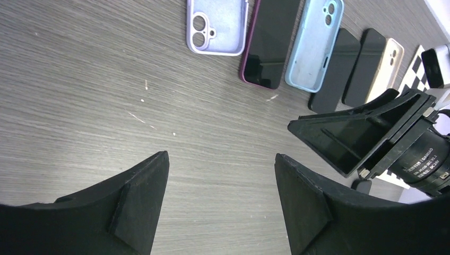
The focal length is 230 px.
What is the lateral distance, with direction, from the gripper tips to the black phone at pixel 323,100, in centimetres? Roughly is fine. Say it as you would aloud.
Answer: eighteen centimetres right
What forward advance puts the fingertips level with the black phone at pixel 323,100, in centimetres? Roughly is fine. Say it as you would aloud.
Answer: twenty-two centimetres
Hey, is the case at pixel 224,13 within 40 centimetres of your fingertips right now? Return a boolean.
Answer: true
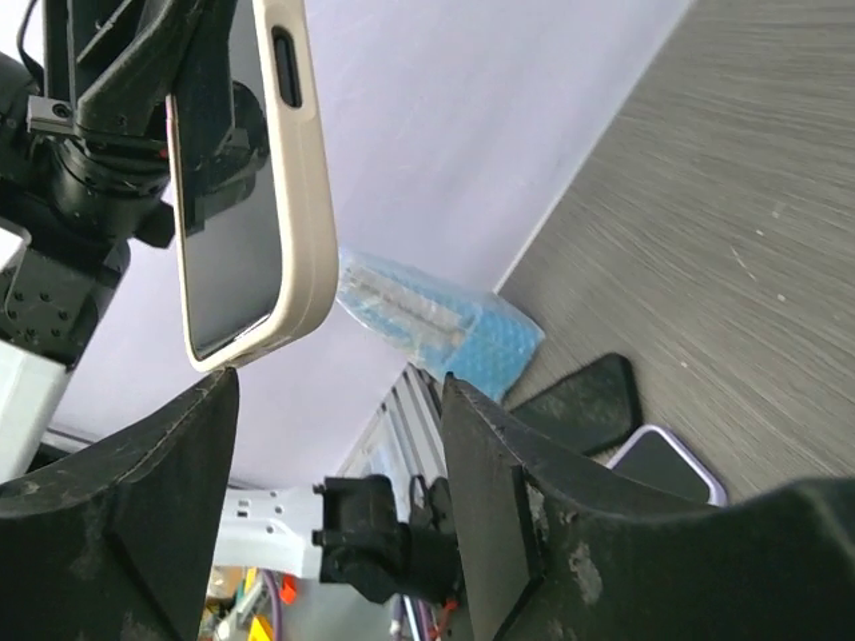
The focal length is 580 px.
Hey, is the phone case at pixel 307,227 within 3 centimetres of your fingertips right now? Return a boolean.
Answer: false
